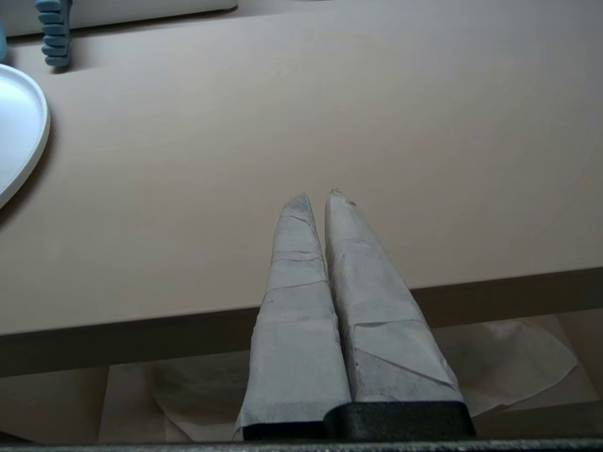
What is the depth value of the spot at pixel <227, 298>? Roughly is fine.
Looks like 21 cm.
What is the depth value of the spot at pixel <139, 238>? Roughly is fine.
Looks like 24 cm.
What is the depth value of the spot at pixel <178, 425>? Roughly is fine.
Looks like 60 cm.
What is the depth value of the spot at pixel <88, 28>? Roughly is fine.
Looks like 40 cm.
What is the depth value of the spot at pixel <157, 93>? Roughly is fine.
Looks like 33 cm.
